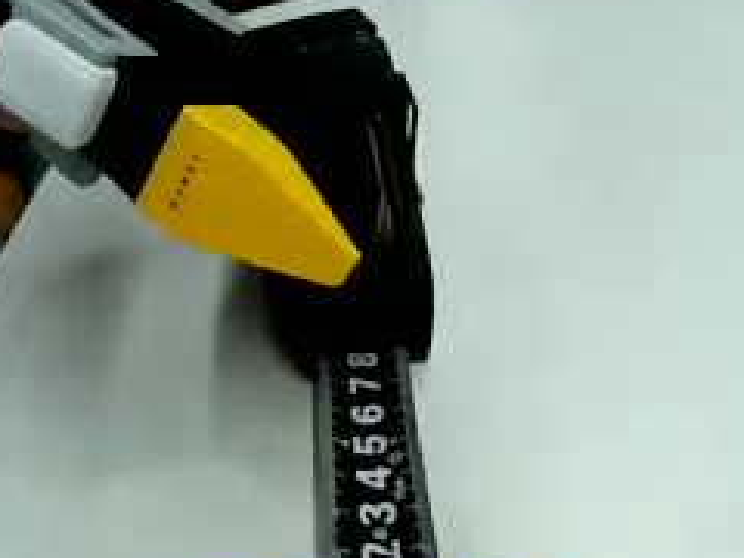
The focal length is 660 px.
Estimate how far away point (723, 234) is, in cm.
20.0
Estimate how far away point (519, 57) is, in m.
0.331
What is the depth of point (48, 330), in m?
0.214
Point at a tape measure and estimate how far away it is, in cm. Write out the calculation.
Position in the image: (376, 531)
Edges: (320, 514), (425, 501)
Span in pixels = sqrt((425 - 320)**2 + (514 - 501)**2) = 106 px
Real span ~ 2.1 cm
Depth = focal length * real span / span in pixels = 660 * 2.1 / 106 = 13.1 cm
